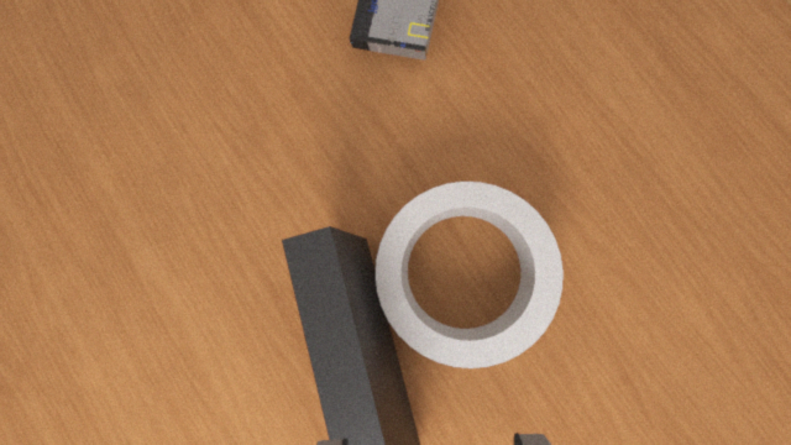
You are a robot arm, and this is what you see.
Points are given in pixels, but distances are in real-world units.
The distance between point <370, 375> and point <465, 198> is 11.3 cm.
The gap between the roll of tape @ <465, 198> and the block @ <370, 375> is 0.5 cm.
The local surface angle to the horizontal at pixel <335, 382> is 0 deg.
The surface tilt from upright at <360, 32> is 89 deg.
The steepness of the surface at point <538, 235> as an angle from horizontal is 0 deg.
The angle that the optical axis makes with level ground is 82 deg.
